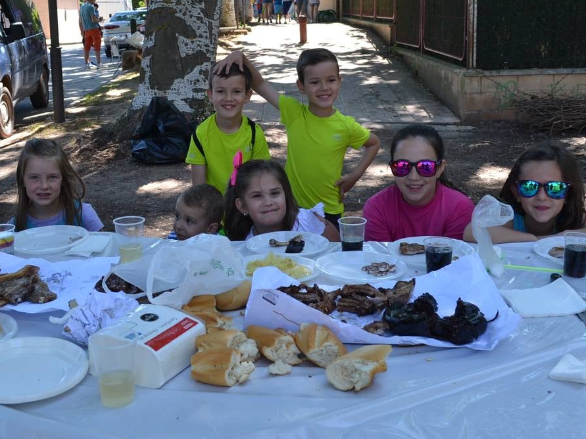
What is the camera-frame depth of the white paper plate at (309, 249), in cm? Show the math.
Edges: (246, 240), (336, 244)
True size across the line of sight ≈ 38.4 cm
Apparent size = √((336 - 246)² + (244 - 240)²) = 90 px
Focal length ≈ 670 px
Depth = focal length × true size / apparent size = 670 × 38.4 / 90 = 285.9 cm
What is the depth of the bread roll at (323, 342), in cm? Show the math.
Edges: (302, 324), (335, 360)
True size across the line of sight ≈ 13.0 cm
Apparent size = √((335 - 302)² + (360 - 324)²) = 49 px
Depth = focal length × true size / apparent size = 670 × 13.0 / 49 = 177.8 cm
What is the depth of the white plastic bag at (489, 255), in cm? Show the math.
Edges: (499, 201), (487, 270)
True size across the line of sight ≈ 24.6 cm
Apparent size = √((499 - 487)² + (270 - 201)²) = 70 px
Depth = focal length × true size / apparent size = 670 × 24.6 / 70 = 235.5 cm
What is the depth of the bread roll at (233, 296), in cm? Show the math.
Edges: (216, 308), (251, 289)
True size across the line of sight ≈ 12.7 cm
Apparent size = √((251 - 216)² + (308 - 289)²) = 40 px
Depth = focal length × true size / apparent size = 670 × 12.7 / 40 = 212.7 cm
